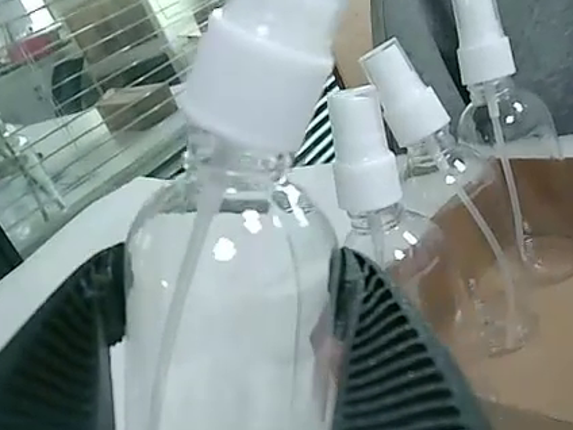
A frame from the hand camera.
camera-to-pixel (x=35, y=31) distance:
37.8 inches
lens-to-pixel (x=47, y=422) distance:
3.4 inches
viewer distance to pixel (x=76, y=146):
39.6 inches
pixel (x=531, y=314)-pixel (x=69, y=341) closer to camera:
pixel (x=69, y=341)
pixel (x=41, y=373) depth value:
3.7 inches
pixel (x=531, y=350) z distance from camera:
12.3 inches
